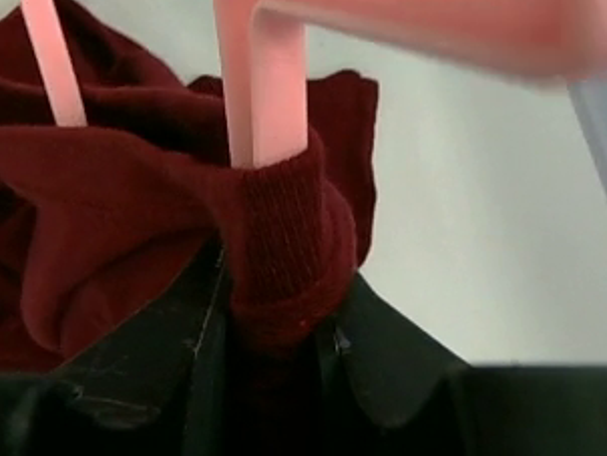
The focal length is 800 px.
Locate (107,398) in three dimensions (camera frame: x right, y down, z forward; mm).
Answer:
(-18, 15, 73)

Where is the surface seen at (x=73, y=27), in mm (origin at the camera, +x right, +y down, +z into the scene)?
(-120, -105, 400)

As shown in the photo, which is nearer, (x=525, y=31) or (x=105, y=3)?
(x=525, y=31)

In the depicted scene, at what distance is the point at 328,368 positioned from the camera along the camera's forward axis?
87 millimetres

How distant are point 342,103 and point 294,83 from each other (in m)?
0.430

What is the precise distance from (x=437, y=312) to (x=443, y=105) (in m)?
0.151

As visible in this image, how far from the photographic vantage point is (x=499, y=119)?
0.618 m

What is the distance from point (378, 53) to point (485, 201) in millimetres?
140

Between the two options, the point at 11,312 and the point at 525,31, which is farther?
the point at 11,312

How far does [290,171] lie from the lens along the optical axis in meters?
0.099

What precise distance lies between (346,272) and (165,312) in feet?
0.082

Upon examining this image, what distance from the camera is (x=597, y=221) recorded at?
26.29 inches

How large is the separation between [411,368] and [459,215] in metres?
0.520

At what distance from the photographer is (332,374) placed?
0.085 meters

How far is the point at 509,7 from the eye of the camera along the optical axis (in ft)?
0.171

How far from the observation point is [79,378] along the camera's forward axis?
3.15 inches

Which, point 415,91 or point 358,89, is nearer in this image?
point 358,89

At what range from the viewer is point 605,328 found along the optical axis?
0.663m

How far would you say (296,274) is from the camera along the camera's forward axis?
101mm

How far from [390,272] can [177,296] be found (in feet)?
1.504

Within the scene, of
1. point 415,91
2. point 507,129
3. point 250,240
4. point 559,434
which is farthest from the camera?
point 507,129

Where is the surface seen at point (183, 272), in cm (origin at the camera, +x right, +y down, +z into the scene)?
(-1.8, 0.6, 11.7)

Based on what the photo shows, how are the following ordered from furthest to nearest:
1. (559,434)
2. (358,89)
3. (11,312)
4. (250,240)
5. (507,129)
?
(507,129), (358,89), (11,312), (250,240), (559,434)
